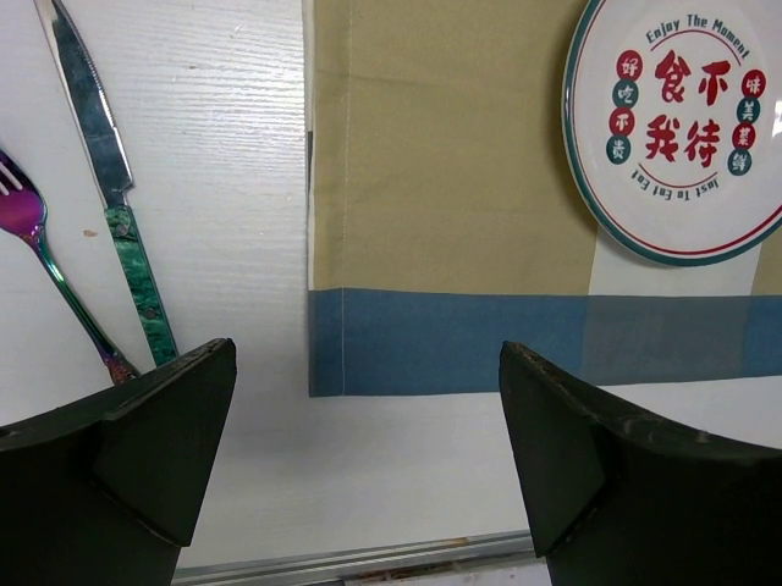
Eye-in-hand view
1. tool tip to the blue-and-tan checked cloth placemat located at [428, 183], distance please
Approx. 0.158 m.
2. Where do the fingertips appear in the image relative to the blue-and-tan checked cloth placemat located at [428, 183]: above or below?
Below.
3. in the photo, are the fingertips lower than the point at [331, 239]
Yes.
